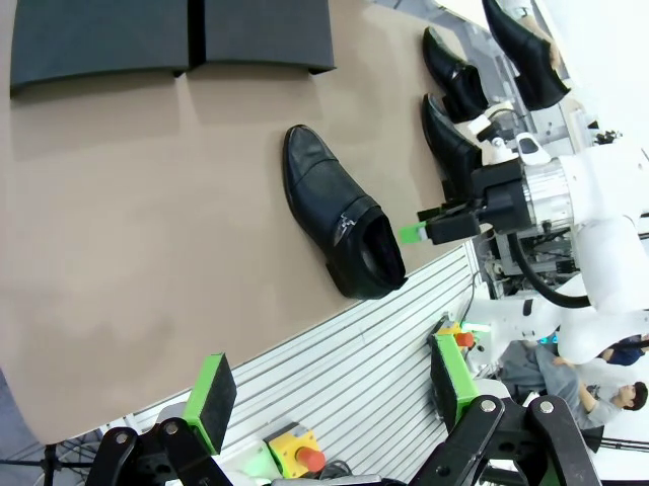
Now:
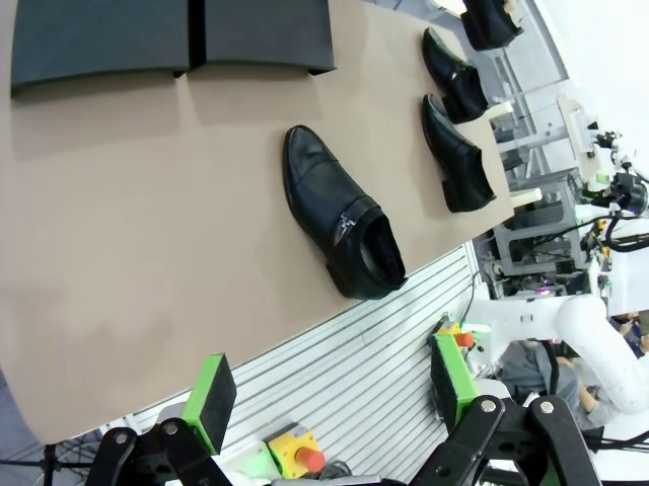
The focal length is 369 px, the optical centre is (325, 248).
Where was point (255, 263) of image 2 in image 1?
[254, 263]
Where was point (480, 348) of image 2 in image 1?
[480, 348]
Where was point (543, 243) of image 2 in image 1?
[543, 243]
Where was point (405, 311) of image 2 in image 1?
[404, 311]
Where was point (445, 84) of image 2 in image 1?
[445, 83]
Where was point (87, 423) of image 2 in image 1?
[88, 423]
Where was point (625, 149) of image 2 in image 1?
[625, 148]
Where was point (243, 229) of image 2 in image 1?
[243, 229]
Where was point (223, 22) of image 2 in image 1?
[223, 22]
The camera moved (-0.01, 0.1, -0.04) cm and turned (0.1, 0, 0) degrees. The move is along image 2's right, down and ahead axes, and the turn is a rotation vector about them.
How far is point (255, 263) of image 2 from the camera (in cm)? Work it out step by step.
In image 1: (254, 263)
Lens distortion: small
Without the rotation = (254, 263) rotated by (-0.1, 0, 0) degrees = (254, 264)
Disparity in x = 254 - 255 = -1 px, too small to triangulate
Depth by eye: about 47.4 cm
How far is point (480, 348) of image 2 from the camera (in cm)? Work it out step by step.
In image 1: (480, 348)
Lens distortion: too large to triangulate
Depth by eye: about 95.1 cm
